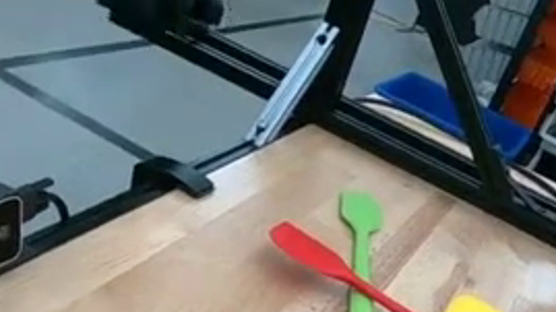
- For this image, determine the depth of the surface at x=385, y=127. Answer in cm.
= 75.5
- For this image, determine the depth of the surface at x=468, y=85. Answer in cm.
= 65.9
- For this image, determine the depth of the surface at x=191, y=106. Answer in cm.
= 271.0
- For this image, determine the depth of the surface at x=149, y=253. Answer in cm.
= 46.5
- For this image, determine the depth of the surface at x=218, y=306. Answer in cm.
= 43.2
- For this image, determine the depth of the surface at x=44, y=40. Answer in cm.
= 282.2
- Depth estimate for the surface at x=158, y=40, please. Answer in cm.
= 81.8
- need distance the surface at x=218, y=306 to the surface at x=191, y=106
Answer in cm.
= 231.3
